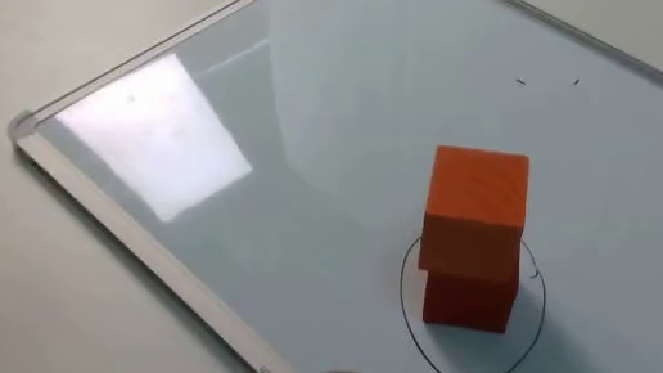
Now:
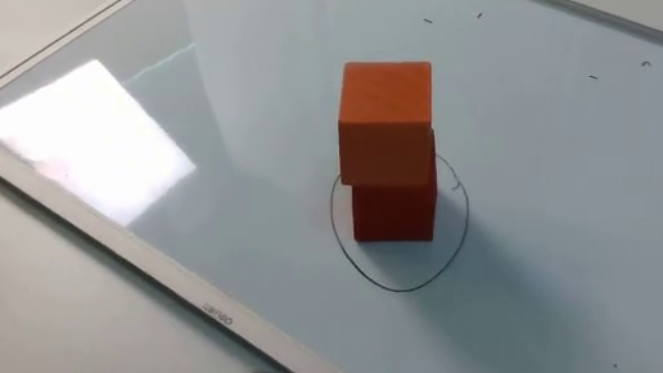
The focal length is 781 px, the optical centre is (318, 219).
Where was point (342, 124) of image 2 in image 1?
[430, 214]
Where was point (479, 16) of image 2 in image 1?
[576, 82]
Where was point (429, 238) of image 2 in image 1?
[502, 331]
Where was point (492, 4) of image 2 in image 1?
[592, 72]
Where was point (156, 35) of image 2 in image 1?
[240, 61]
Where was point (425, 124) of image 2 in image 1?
[517, 228]
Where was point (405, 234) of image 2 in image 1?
[476, 323]
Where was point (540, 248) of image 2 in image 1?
[616, 358]
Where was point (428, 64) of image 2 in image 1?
[526, 159]
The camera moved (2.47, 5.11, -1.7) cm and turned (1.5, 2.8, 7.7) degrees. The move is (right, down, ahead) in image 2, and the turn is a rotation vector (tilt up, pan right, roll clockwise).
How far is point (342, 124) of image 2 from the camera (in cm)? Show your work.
Match in image 1: (430, 214)
Lens distortion: small
Without the rotation = (430, 214) rotated by (-1.5, -2.8, -7.7) degrees = (391, 222)
Parallax in y = 222 − 124 = 98 px
Pixels from centre = 222 − 219 = 3 px
Depth = (focal length × move down − pixels from centre × move ahead) ÷ parallax = (781 × 5.11 − 3 × (-1.7)) ÷ 98 = (3990.91 − (-5.1)) ÷ 98 = 3996.01 ÷ 98 = 40.8 cm
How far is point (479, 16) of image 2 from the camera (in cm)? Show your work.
Match in image 1: (576, 82)
Lens distortion: small
Without the rotation = (576, 82) rotated by (-1.5, -2.8, -7.7) degrees = (515, 75)
Parallax in y = 75 − 16 = 59 px
Pixels from centre = 75 − 219 = -144 px
Depth = (focal length × move down − pixels from centre × move ahead) ÷ parallax = (781 × 5.11 − (-144) × (-1.7)) ÷ 59 = (3990.91 − 244.8) ÷ 59 = 3746.11 ÷ 59 = 63.5 cm
